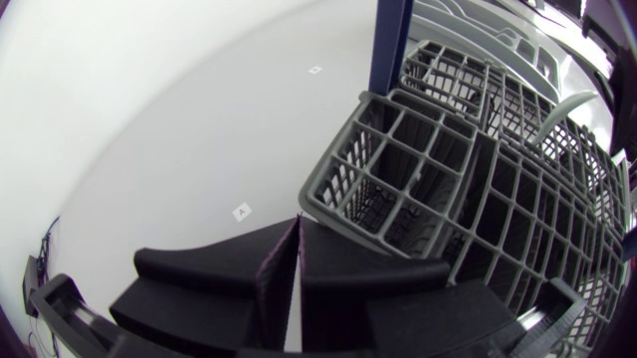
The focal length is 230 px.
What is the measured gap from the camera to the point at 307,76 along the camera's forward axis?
1.060ft

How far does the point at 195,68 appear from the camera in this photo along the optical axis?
435mm

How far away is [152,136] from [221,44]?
277 mm

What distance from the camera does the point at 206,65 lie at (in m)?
0.428

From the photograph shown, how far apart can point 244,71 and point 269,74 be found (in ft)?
0.194

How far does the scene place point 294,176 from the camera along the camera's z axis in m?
0.232

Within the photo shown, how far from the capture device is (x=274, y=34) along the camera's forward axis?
0.439 meters

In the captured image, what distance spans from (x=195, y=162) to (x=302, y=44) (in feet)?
0.937

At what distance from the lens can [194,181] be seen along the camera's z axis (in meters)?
0.254

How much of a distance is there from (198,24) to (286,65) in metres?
0.252

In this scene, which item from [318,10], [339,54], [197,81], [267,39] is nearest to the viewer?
[339,54]

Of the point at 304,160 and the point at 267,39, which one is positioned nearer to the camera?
the point at 304,160

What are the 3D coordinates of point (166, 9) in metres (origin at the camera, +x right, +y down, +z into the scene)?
(-0.292, -0.314, 0.314)

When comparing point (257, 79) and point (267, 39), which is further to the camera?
point (267, 39)

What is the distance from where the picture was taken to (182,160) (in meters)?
0.278

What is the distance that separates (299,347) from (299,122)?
241mm

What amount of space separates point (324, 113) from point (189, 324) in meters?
0.262

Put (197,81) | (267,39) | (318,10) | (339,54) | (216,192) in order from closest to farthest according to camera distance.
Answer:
(216,192)
(339,54)
(197,81)
(267,39)
(318,10)

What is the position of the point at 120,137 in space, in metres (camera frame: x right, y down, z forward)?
(-0.411, -0.053, 0.365)

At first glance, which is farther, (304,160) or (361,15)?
(361,15)

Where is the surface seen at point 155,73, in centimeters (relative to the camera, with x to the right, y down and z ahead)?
(-33.6, -19.5, 38.3)

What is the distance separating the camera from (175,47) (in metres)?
0.383

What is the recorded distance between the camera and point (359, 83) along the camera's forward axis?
29.3 cm
